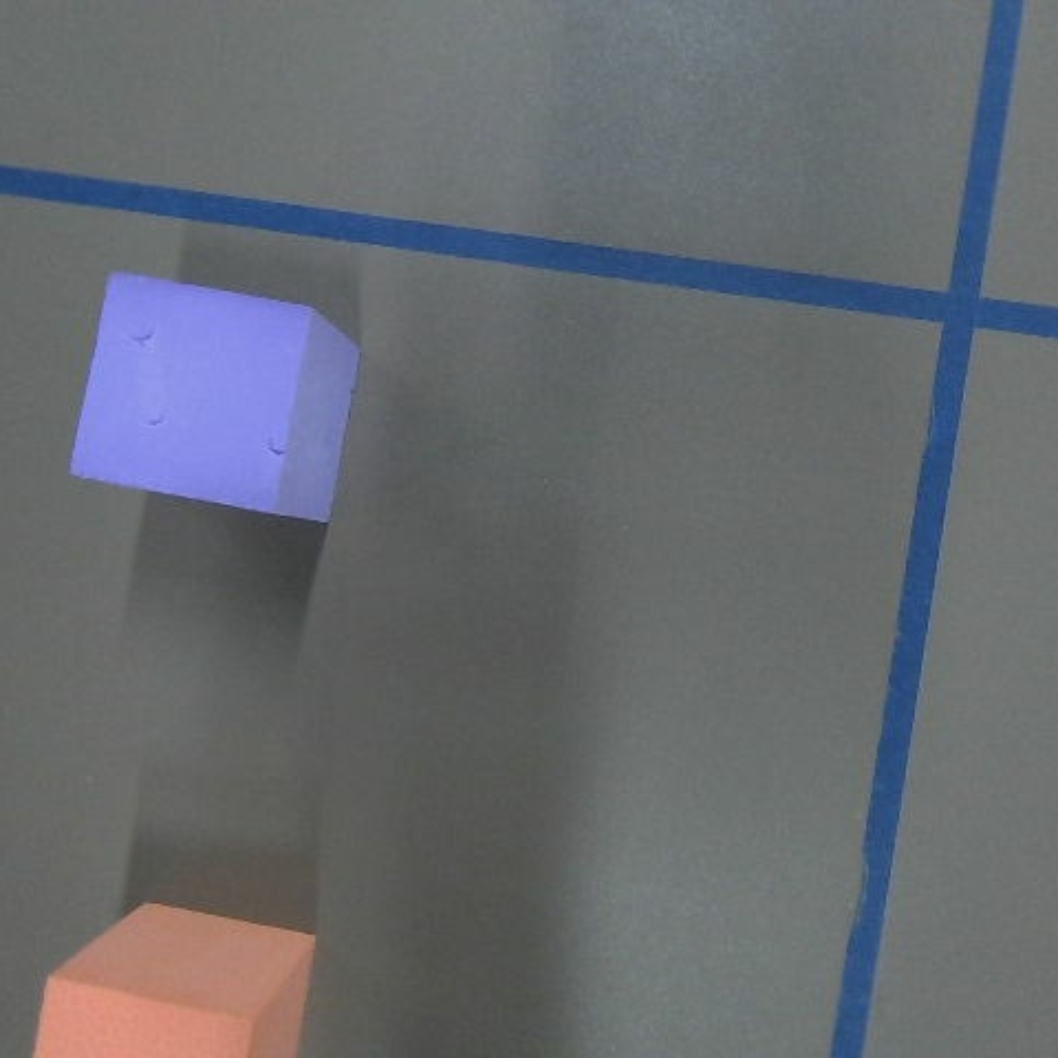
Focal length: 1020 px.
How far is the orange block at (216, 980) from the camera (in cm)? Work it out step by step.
Real size ≈ 7.9 cm
Opposite edges: (49, 980), (307, 980)
Size in pixels = 307 − 49 = 258 px
Distance = focal length × real size ÷ size in pixels = 1020 × 7.9 ÷ 258 = 31.2 cm
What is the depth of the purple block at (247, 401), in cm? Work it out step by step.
Real size ≈ 7.9 cm
Opposite edges: (90, 372), (346, 420)
Size in pixels = √((346 − 90)² + (420 − 372)²) = 260 px
Distance = focal length × real size ÷ size in pixels = 1020 × 7.9 ÷ 260 = 31.0 cm
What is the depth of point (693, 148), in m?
0.343
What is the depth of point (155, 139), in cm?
35.5
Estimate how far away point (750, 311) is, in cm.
34.0
